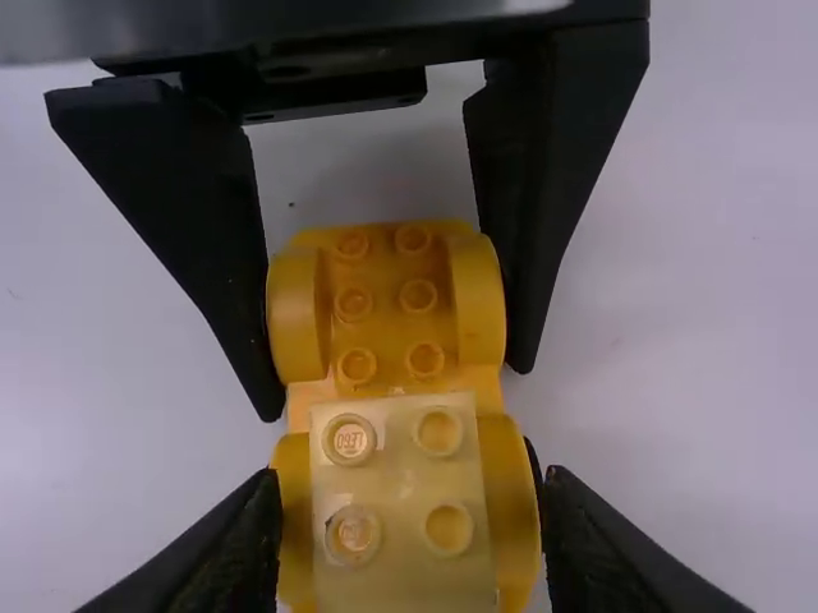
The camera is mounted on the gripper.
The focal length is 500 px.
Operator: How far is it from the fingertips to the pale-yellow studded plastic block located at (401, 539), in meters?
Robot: 0.008 meters
